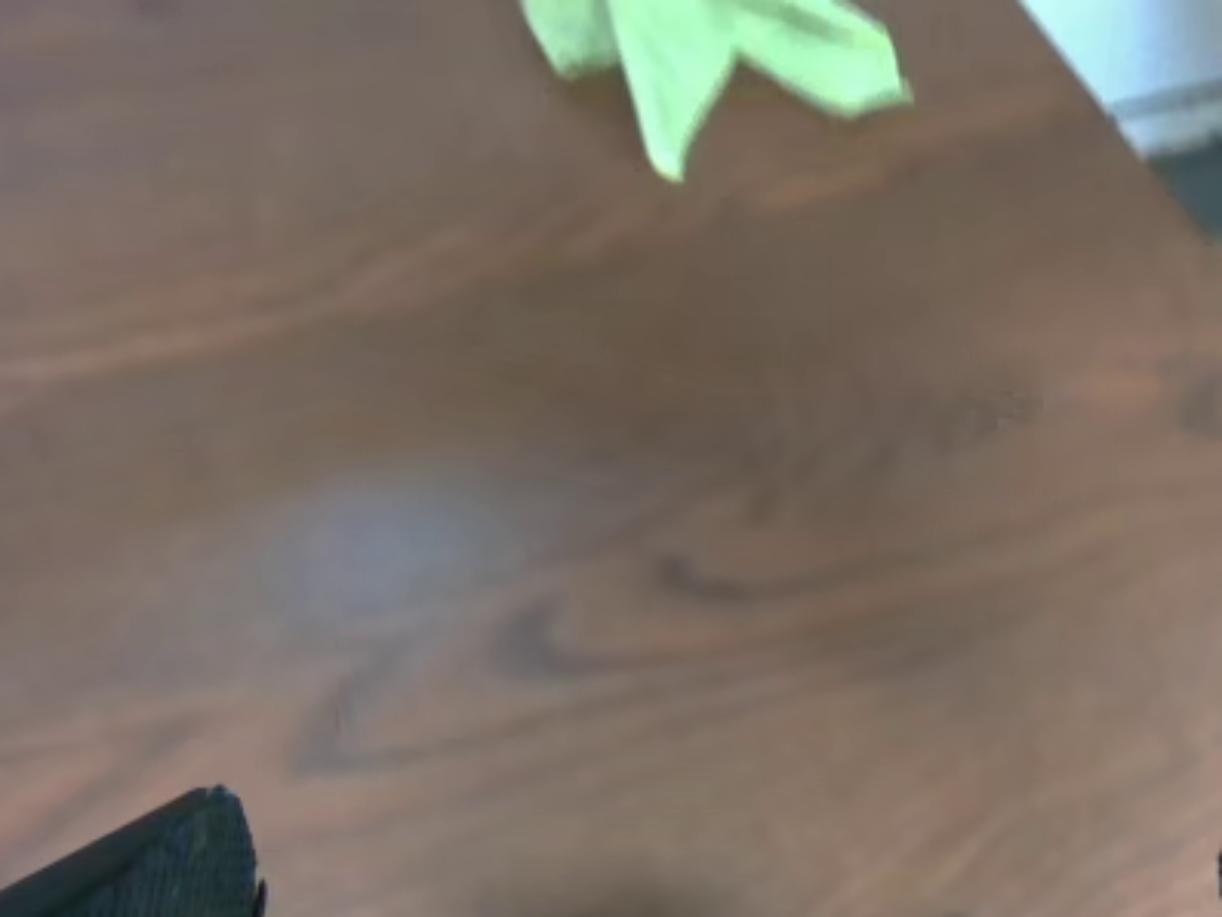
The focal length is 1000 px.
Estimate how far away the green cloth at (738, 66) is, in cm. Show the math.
Physical size ≈ 21.2 cm
Edges: (555, 66), (897, 66)
Apparent size = 897 − 555 = 342 px
Distance = focal length × physical size ÷ apparent size = 1000 × 21.2 ÷ 342 = 62.0 cm
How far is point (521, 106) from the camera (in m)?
0.588
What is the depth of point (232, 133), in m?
0.550
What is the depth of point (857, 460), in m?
0.514
